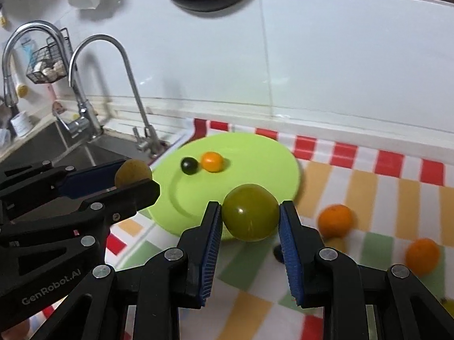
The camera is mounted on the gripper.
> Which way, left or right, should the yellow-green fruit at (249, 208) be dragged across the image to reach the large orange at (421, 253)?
right
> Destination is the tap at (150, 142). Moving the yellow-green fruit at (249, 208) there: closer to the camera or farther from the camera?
farther
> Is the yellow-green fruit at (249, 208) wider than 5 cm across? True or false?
False.
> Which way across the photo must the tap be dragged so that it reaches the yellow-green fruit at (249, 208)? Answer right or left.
right
